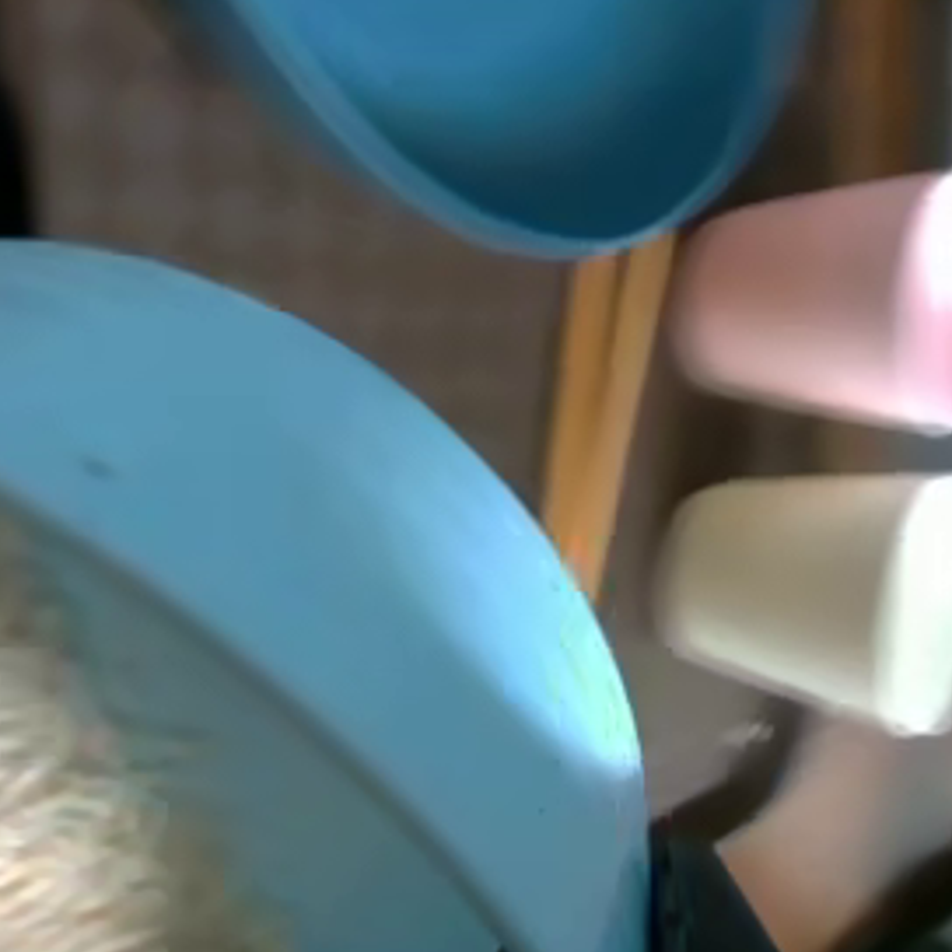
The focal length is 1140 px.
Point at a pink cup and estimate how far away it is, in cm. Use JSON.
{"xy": [852, 285], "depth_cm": 31.0}
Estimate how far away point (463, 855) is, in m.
0.064
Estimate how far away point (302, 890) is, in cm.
13.5
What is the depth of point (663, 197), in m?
0.271
